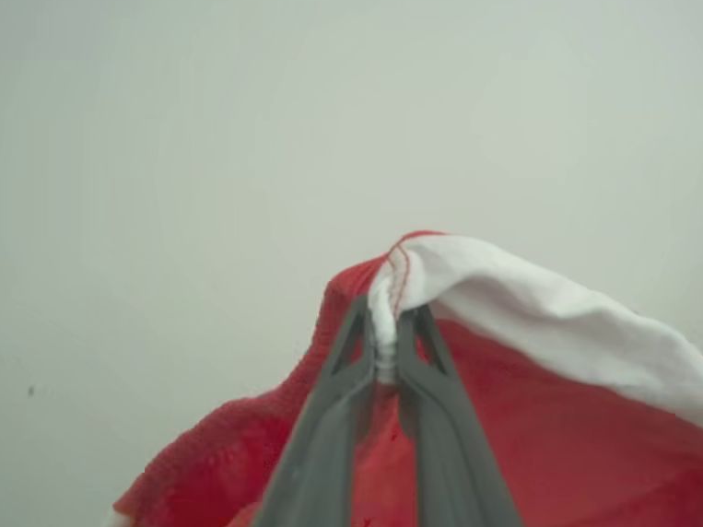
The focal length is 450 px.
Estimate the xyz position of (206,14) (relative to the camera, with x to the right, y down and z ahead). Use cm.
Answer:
(-10.4, -17.8, 32.1)

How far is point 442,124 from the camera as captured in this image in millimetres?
420

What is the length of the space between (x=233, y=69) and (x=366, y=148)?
127mm

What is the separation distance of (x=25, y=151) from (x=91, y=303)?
117mm

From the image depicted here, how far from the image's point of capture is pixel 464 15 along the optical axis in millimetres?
394

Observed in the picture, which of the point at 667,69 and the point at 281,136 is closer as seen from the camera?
the point at 281,136

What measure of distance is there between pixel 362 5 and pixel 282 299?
0.854 feet

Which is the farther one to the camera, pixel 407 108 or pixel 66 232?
pixel 407 108

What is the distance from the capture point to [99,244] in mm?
345

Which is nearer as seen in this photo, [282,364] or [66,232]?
[66,232]

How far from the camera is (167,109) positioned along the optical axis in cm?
33.7

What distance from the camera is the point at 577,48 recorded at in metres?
0.437

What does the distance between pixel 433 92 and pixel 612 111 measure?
0.219m

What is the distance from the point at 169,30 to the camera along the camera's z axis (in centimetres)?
32.1

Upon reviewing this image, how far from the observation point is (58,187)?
0.325 m

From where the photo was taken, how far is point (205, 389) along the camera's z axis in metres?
0.405

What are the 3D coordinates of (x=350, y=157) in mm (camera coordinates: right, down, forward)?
(-1, -96, 401)
